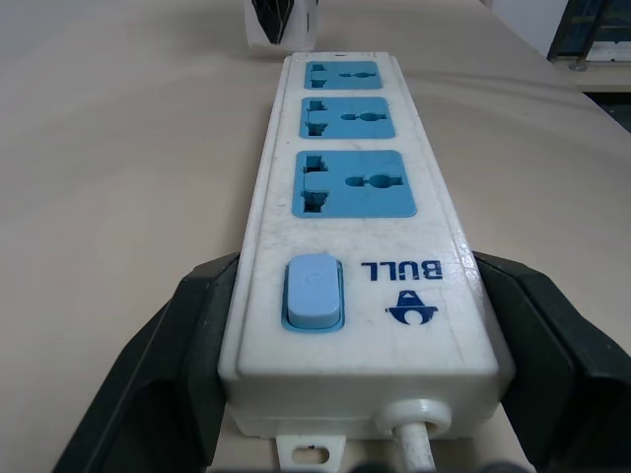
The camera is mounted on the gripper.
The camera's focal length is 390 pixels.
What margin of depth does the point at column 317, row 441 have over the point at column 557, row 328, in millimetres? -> 25 mm
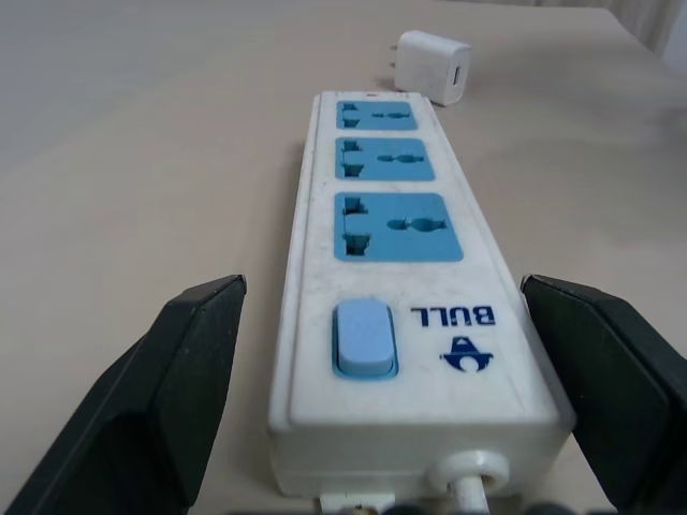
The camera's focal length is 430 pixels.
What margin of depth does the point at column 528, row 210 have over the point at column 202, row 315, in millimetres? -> 106 mm
